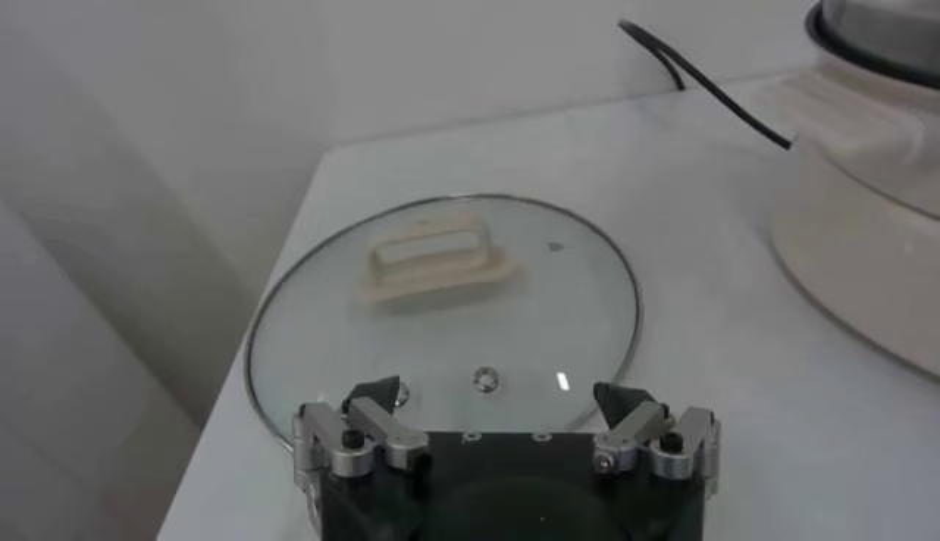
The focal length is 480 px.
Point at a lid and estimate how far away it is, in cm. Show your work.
Position in the image: (467, 296)
Opposite edges: (251, 328), (639, 306)
Span in the image = sqrt((639 - 251)^2 + (328 - 306)^2) = 389 px
Physical span ≈ 27.9 cm
Depth = focal length * physical span / span in the image = 480 * 27.9 / 389 = 34.4 cm
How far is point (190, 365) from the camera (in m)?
0.819
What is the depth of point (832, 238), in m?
0.282
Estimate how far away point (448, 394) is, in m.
0.290
